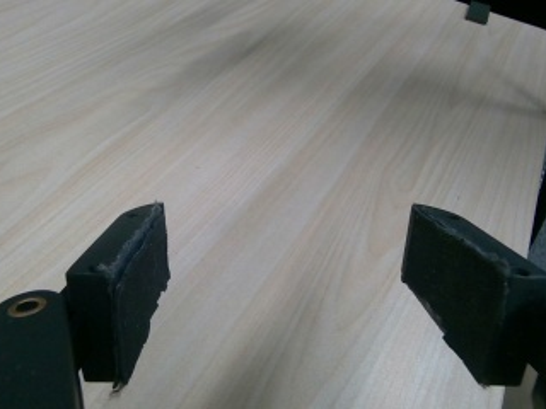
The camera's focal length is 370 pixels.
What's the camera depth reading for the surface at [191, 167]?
208 mm.
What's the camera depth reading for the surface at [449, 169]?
234 mm.
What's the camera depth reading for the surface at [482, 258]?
75 mm.
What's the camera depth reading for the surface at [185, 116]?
233 mm.
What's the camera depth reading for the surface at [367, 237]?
194 mm.
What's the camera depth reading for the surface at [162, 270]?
95 mm.
